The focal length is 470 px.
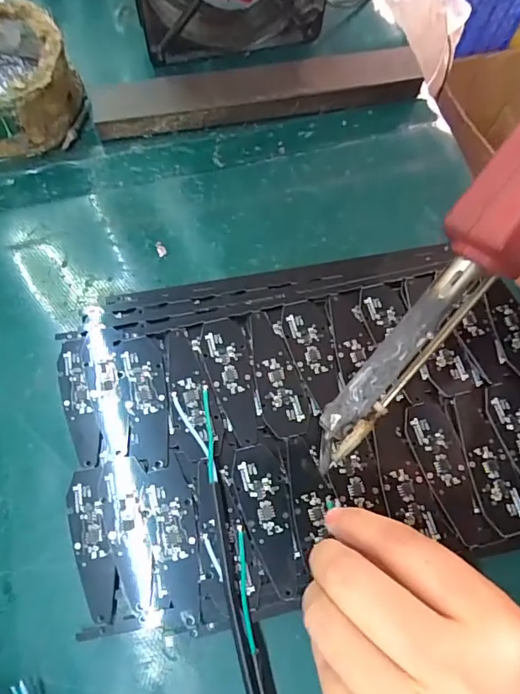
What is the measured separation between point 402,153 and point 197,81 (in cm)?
13.8

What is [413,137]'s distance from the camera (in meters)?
0.319

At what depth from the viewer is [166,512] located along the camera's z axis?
0.211m

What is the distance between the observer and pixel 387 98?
323mm

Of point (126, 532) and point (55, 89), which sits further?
point (55, 89)

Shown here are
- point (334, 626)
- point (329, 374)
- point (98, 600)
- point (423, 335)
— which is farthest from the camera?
point (329, 374)

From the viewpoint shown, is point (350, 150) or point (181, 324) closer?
point (181, 324)

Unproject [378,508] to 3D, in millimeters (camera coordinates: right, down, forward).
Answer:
(54, 75, 216)

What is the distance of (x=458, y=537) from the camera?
0.216 metres

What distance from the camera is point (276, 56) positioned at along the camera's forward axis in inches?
13.59

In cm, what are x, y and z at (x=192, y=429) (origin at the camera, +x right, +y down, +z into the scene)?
(-3.3, 4.0, 22.5)

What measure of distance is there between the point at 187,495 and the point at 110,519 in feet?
0.121

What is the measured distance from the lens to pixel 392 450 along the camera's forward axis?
0.757 ft

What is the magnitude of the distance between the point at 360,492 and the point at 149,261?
17.0 centimetres

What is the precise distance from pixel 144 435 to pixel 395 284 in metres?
0.156

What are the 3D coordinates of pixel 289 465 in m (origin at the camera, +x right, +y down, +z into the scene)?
(0.014, 0.057, 0.223)

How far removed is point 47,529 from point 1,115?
225 millimetres

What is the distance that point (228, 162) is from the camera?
0.996 ft

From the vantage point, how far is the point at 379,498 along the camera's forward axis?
0.715 ft

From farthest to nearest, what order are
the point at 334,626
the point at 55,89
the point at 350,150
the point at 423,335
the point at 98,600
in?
the point at 350,150, the point at 55,89, the point at 98,600, the point at 423,335, the point at 334,626

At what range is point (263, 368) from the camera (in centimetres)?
24.0

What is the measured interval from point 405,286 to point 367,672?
188 millimetres

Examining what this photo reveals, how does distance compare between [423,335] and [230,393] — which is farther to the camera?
[230,393]
